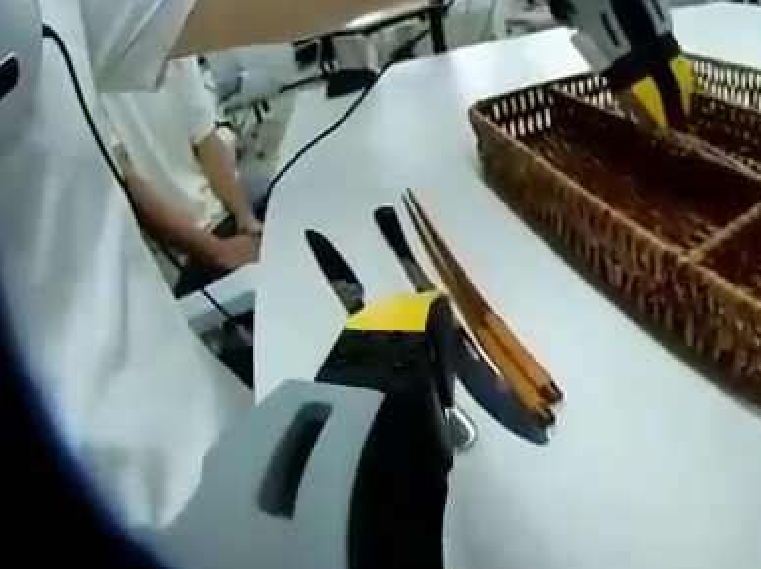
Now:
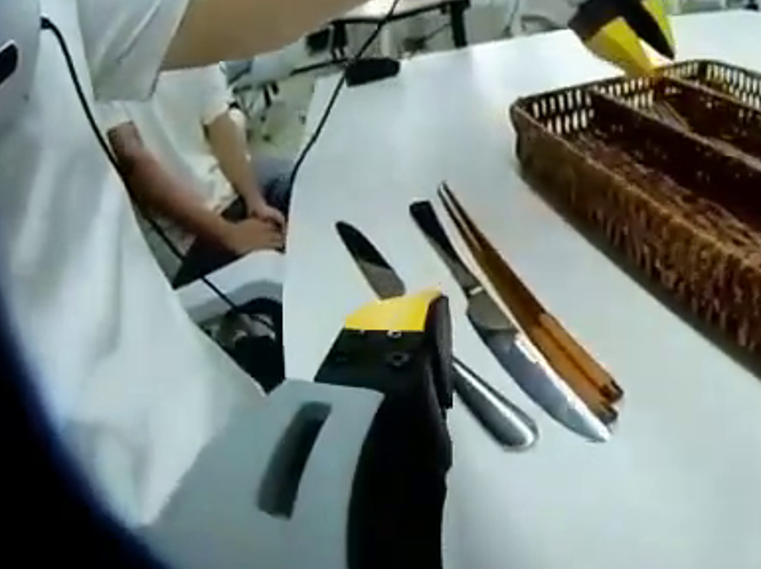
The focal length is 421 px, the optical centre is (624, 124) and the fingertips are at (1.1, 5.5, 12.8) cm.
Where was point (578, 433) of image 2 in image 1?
[518, 435]
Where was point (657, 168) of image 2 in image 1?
[616, 165]
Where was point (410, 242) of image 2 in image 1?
[372, 247]
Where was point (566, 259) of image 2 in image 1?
[519, 260]
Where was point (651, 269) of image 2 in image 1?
[599, 267]
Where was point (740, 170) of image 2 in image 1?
[693, 163]
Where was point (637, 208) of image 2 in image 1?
[580, 206]
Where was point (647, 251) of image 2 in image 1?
[595, 249]
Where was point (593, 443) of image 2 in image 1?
[534, 445]
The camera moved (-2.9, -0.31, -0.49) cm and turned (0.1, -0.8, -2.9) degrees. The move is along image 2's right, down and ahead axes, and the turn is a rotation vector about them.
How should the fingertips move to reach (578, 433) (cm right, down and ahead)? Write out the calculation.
In image 1: (518, 435)
Lens distortion: too large to triangulate
Depth by eye ≈ 13.8 cm
Right of the camera ≈ -1.9 cm
Down from the camera ≈ 12.8 cm
Offset = (right, down, depth) − fingertips = (-1.9, 12.8, 13.8) − (1.1, 5.5, 12.8) = (-3.0, 7.3, 1.0) cm
Between the fingers? no
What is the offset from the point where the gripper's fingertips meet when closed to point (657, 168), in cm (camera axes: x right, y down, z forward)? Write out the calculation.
In image 1: (616, 165)
Lens distortion: small
Corrected for the turn = (616, 165) rotated by (-0.1, 0.8, 2.9) degrees = (620, 165)
Parallax in x = 620 − 657 = -37 px
Pixels from centre = 620 − 624 = -4 px
Depth = (focal length × move right − pixels from centre × move ahead) / parallax = (421 × (-2.9) − (-4) × (-0.49)) / (-37) = (-1220.9 − 1.96) / (-37) = -1222.86 / (-37) = 33.1 cm
Right of the camera = (x − centre x) × depth / focal length = (657 − 624) × 33.1 / 421 = 2.6 cm
Down from the camera = (y − centre y) × depth / focal length = (168 − 124) × 33.1 / 421 = 3.5 cm
Offset = (right, down, depth) − fingertips = (2.6, 3.5, 33.1) − (1.1, 5.5, 12.8) = (1.5, -2.0, 20.3) cm
Between the fingers? no
